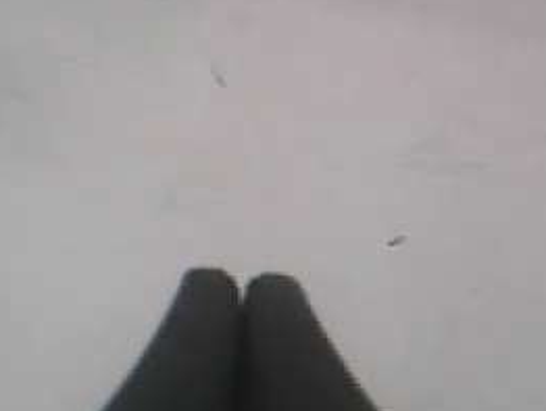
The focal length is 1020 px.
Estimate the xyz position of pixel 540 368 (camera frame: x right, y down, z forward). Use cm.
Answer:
(8.2, 4.9, 32.9)

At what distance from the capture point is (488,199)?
1.250 ft

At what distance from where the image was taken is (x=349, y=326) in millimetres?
330

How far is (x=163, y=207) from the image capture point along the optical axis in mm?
356

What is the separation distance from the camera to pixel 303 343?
0.101 metres

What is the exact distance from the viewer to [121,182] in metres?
0.361

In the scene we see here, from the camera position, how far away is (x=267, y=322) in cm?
10.4

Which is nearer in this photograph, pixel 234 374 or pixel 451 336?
pixel 234 374

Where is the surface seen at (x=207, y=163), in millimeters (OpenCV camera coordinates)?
(-24, -15, 374)

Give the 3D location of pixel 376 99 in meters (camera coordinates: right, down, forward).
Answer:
(0.042, -0.043, 0.417)

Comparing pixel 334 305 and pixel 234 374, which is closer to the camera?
pixel 234 374

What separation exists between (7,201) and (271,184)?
9.3 cm

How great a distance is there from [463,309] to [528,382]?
3.1 cm

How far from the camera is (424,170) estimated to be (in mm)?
389

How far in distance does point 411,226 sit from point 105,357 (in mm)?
119

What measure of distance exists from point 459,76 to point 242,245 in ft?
0.467

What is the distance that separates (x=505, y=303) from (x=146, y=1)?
0.672 feet

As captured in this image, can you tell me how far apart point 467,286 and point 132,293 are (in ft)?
0.362

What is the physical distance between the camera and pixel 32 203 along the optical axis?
34.9 cm

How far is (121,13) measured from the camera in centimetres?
43.6
